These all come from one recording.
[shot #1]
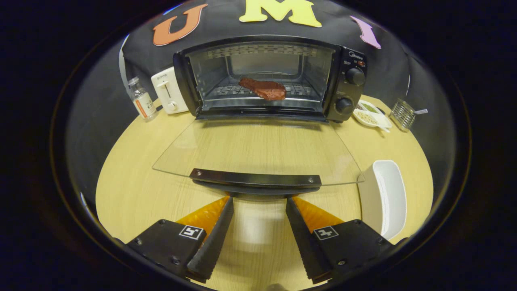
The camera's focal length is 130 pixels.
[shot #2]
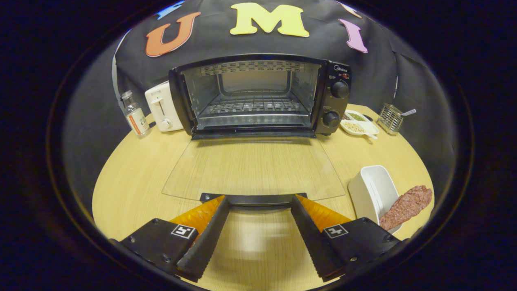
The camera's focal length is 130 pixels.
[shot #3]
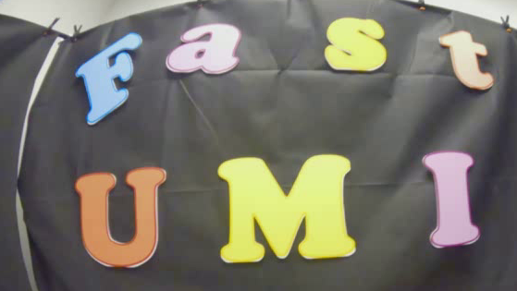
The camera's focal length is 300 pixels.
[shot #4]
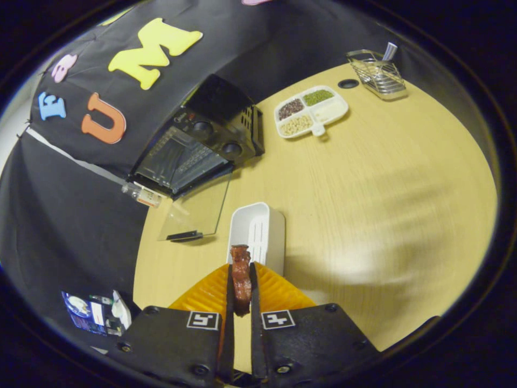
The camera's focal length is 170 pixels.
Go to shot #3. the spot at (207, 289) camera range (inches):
27.1
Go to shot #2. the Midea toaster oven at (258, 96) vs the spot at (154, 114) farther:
Midea toaster oven at (258, 96)
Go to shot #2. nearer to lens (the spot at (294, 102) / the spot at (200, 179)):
spot at (200, 179)
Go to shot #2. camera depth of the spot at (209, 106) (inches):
12.7
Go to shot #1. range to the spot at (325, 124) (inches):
10.1
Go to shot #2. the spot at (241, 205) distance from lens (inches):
5.8
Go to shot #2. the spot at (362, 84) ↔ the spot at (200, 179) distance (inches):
34.8
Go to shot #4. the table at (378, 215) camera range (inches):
6.6
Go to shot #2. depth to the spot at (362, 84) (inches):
19.1
